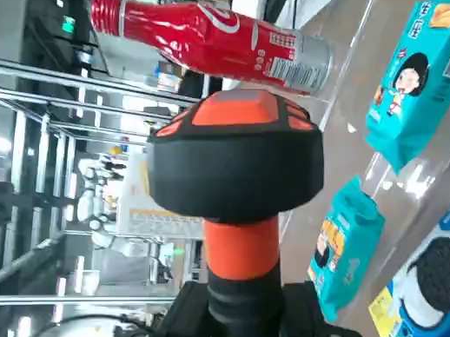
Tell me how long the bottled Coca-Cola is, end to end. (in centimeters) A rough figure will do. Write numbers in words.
Eighteen centimetres

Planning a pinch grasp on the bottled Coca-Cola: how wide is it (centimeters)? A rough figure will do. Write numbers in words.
Five centimetres

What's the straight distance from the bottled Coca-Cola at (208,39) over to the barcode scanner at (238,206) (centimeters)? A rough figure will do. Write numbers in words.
Twenty centimetres

